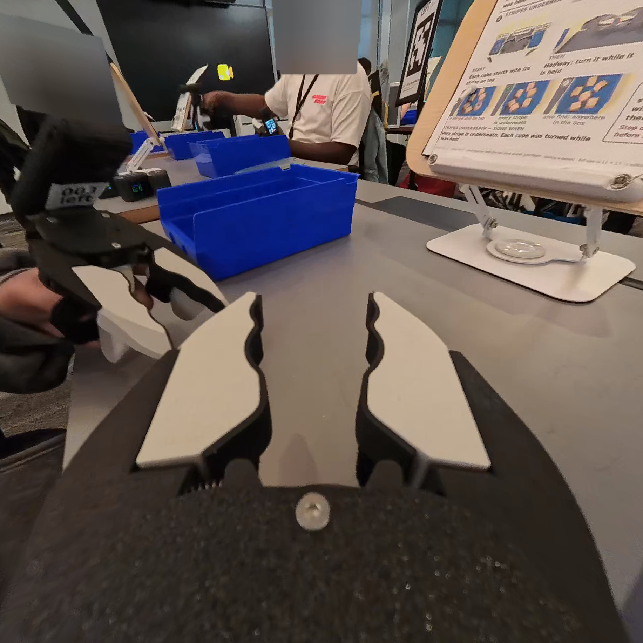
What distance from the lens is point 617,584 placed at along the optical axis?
0.470 ft

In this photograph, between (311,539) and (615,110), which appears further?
(615,110)

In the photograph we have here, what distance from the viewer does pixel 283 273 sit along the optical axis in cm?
42.5

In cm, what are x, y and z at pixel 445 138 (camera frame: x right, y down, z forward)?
(16.3, -24.1, 36.9)

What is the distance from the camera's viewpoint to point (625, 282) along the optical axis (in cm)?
35.0

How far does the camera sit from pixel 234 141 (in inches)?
34.49

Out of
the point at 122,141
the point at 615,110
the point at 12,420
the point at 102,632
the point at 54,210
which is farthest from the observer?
the point at 12,420

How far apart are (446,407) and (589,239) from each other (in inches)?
16.35

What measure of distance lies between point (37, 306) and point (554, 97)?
0.509 metres

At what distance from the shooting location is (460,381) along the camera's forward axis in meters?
0.081

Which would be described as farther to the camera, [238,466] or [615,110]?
[615,110]

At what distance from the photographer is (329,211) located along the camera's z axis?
1.536 ft

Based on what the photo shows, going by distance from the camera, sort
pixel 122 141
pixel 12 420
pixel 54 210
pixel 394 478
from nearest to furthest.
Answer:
pixel 394 478, pixel 122 141, pixel 54 210, pixel 12 420

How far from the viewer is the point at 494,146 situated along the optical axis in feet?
1.052

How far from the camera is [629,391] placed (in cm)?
23.0

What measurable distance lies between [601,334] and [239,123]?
15.550 ft

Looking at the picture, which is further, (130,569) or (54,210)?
(54,210)

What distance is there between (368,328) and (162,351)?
0.151 m

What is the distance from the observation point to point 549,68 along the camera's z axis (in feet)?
0.946

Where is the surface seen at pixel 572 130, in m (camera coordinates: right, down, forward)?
(0.240, -0.183, 0.270)

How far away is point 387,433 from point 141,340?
185mm

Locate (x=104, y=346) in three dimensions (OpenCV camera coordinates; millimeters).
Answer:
(-168, 19, 216)

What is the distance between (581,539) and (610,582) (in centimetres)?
16.2
